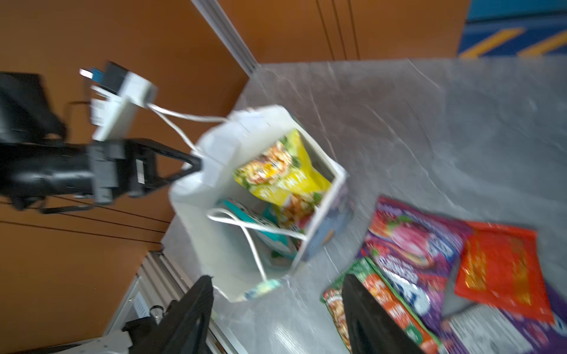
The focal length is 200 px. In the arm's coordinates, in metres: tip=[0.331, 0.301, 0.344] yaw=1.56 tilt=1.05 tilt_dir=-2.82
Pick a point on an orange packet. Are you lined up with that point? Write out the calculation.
Orange packet: pixel (500, 278)
Going straight down, the gripper lands at: (366, 284)
Gap right in the picture ≈ 0.170 m
Gap up in the picture ≈ 0.006 m
Picture right, in the arm's axes = (cos(yaw), sin(yaw)) = (cos(1.56), sin(1.56)) = (0.011, 1.000)
Picture up, in the arm's axes = (-sin(yaw), cos(yaw)) = (-1.000, 0.011)
Move = gap right × picture right + gap up × picture up = 0.170 × (0.011, 1.000) + 0.006 × (-1.000, 0.011) = (-0.004, 0.170) m
Goal = tip + move = (0.331, 0.301) + (-0.004, 0.170) = (0.327, 0.471) m
Distance to move = √((-0.004)² + 0.170²) = 0.170 m
Lined up (within 0.02 m)? 0.170 ≥ 0.02, so no
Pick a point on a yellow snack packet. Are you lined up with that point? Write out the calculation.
Yellow snack packet: pixel (280, 173)
Going straight down, the gripper lands at: (366, 284)
Gap right in the picture ≈ -0.074 m
Gap up in the picture ≈ 0.142 m
Picture right, in the arm's axes = (cos(yaw), sin(yaw)) = (cos(1.56), sin(1.56)) = (0.011, 1.000)
Picture up, in the arm's axes = (-sin(yaw), cos(yaw)) = (-1.000, 0.011)
Move = gap right × picture right + gap up × picture up = -0.074 × (0.011, 1.000) + 0.142 × (-1.000, 0.011) = (-0.143, -0.072) m
Goal = tip + move = (0.331, 0.301) + (-0.143, -0.072) = (0.188, 0.229) m
Distance to move = √((-0.143)² + (-0.072)²) = 0.160 m
Lined up (within 0.02 m)? 0.160 ≥ 0.02, so no
